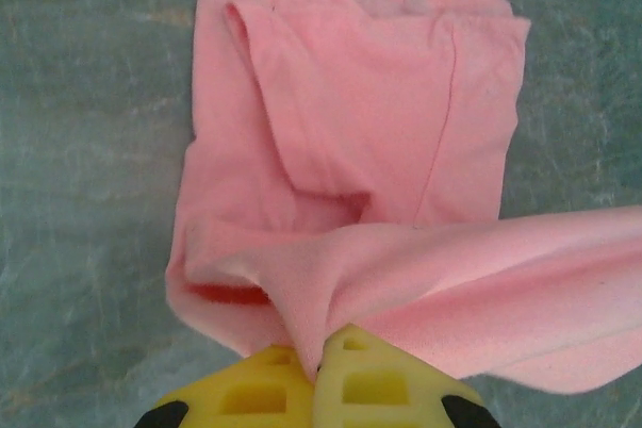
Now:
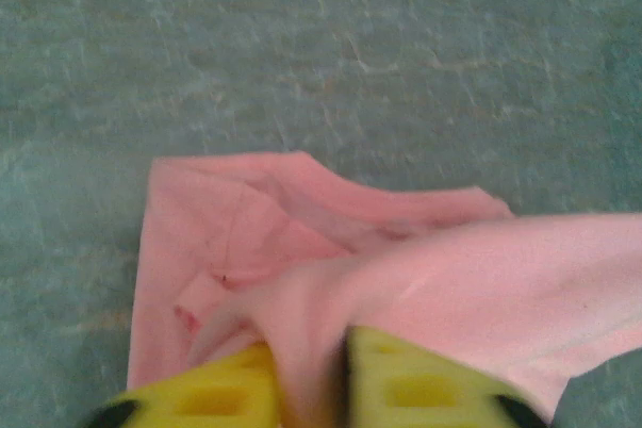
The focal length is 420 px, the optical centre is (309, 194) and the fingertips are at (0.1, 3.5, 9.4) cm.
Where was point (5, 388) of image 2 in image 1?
[88, 51]
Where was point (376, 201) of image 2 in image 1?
out of view
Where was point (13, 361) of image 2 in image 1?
[94, 30]
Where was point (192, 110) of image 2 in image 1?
out of view
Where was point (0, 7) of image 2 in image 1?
out of view
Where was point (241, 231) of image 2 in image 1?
out of view
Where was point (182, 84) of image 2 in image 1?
out of view
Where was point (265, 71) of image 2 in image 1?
out of view
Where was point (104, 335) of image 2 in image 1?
[170, 28]
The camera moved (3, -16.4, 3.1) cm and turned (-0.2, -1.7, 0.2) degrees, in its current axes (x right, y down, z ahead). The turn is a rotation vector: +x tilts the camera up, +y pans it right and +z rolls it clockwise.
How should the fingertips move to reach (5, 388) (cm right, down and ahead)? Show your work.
Match in image 1: (88, 51)
Lens distortion: small
With the camera's turn undone = (88, 51) rotated by (0.2, 1.7, -0.2) degrees = (103, 52)
Parallax in y = 52 - 388 = -336 px
Pixels from centre = 52 - 194 = -142 px
Depth = (focal length · move down - pixels from centre · move ahead) / parallax = (420 · (-16.4) - (-142) · 3.1) / (-336) = (-6888 - (-440.2)) / (-336) = -6447.8 / (-336) = 19.2 cm
Right of the camera ≈ -14.1 cm
Down from the camera ≈ 8.9 cm
Offset = (right, down, depth) - fingertips = (-14.1, 8.9, 19.2) - (0.1, 3.5, 9.4) = (-14.2, 5.4, 9.8) cm
Is that point where the fingertips would close? no
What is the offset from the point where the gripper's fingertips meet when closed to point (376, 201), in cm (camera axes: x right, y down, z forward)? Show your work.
Match in image 1: out of view, so can't triangulate
Depth by eye ≈ 26.4 cm
Right of the camera = (x - centre x) · depth / focal length = (376 - 309) · 26.4 / 420 = 4.2 cm
Down from the camera = (y - centre y) · depth / focal length = (201 - 194) · 26.4 / 420 = 0.4 cm
Offset = (right, down, depth) - fingertips = (4.2, 0.4, 26.4) - (0.1, 3.5, 9.4) = (4.1, -3.1, 17.0) cm
Is that point where the fingertips would close? no
